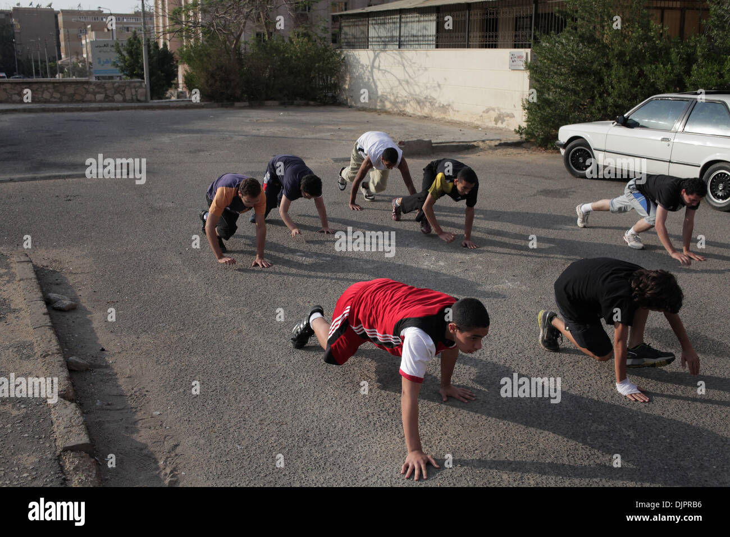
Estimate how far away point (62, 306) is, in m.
5.75
